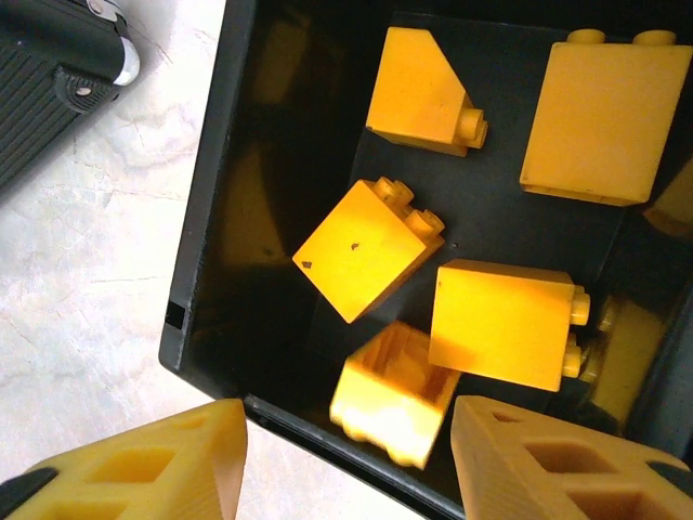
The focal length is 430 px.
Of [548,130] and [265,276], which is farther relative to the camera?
[265,276]

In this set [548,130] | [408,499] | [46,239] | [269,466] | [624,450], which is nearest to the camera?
[624,450]

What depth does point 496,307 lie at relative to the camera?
4.98 inches

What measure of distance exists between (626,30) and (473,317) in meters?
0.100

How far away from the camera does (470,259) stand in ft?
0.521

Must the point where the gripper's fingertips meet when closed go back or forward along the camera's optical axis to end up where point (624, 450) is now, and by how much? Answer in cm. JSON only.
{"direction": "back", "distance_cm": 2.6}

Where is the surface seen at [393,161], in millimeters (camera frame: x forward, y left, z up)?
(167, -21, 39)

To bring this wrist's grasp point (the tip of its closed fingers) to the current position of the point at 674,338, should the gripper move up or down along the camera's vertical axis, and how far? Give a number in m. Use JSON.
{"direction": "up", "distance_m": 0.022}

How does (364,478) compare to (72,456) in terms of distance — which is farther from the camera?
(364,478)

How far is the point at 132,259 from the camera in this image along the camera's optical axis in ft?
0.779

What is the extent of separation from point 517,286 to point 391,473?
0.071 metres

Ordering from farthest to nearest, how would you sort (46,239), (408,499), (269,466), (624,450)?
1. (46,239)
2. (269,466)
3. (408,499)
4. (624,450)

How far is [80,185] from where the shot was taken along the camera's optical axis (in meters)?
0.250

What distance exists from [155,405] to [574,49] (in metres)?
0.252

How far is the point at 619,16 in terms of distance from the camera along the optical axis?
0.407ft

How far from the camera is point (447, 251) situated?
0.532 ft

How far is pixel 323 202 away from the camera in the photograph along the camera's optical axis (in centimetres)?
16.2

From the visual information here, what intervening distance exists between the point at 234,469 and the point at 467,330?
3.08 inches

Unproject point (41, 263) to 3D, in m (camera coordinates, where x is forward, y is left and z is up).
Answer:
(0.274, 0.195, -0.002)

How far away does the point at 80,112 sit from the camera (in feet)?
0.693

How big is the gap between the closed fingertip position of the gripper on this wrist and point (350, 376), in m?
0.038

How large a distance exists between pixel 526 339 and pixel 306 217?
83mm

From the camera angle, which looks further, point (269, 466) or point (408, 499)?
point (269, 466)

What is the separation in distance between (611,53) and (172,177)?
0.631 ft

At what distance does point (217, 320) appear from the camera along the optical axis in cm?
12.9

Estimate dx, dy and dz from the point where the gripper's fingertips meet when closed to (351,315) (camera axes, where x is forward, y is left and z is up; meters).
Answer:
(0.052, -0.002, 0.017)

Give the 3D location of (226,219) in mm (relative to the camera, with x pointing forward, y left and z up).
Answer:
(118, 32, 12)
